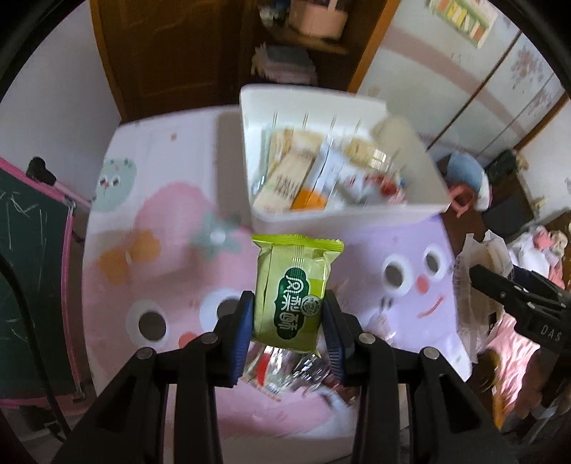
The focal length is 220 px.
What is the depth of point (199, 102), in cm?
120.0
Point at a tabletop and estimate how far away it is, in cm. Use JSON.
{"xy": [150, 271], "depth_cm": 25.6}
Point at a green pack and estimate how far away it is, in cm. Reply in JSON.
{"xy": [294, 291], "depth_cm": 10.9}
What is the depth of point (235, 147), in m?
0.347
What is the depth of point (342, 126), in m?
0.398
